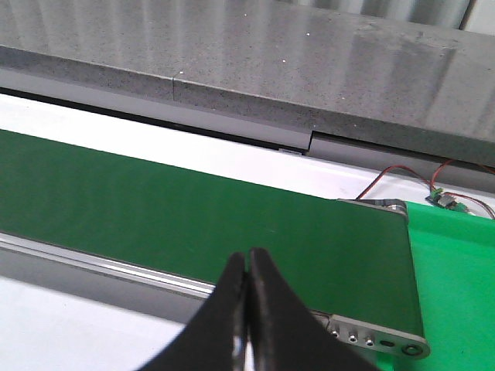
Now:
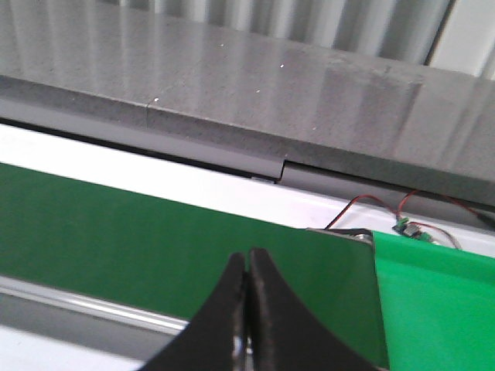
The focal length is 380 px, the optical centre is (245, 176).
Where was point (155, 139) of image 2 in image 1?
[182, 112]
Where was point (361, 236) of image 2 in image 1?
[394, 207]
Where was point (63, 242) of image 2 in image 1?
[98, 212]
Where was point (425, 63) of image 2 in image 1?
[460, 27]
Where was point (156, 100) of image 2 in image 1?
[181, 72]
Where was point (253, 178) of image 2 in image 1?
[280, 150]
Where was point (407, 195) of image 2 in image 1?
[441, 165]
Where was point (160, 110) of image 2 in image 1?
[186, 83]
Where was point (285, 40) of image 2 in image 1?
[310, 7]
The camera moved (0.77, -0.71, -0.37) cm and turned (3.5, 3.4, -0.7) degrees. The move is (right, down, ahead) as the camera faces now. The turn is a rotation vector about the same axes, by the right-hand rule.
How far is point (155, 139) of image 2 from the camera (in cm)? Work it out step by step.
Same point in image 1: (182, 112)
Lens distortion: small
Without the rotation = (182, 112) rotated by (-3.5, -3.4, 0.7) degrees = (160, 134)
Disparity in x = 160 - 155 = 5 px, too small to triangulate
Estimated depth ~ 63.1 cm
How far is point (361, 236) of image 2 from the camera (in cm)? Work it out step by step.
Same point in image 1: (394, 207)
Lens distortion: small
Without the rotation = (394, 207) rotated by (-3.5, -3.4, 0.7) degrees = (369, 231)
Disparity in x = 369 - 361 = 8 px, too small to triangulate
Estimated depth ~ 43.7 cm
